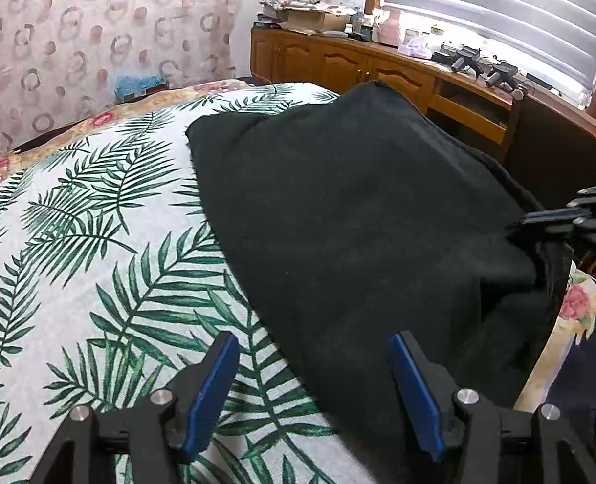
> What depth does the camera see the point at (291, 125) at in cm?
27.3
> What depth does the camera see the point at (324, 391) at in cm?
12.1
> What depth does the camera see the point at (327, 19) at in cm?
138.8
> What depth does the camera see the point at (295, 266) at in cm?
15.9
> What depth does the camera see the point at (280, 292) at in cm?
15.3
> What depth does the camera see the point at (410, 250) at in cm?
16.5
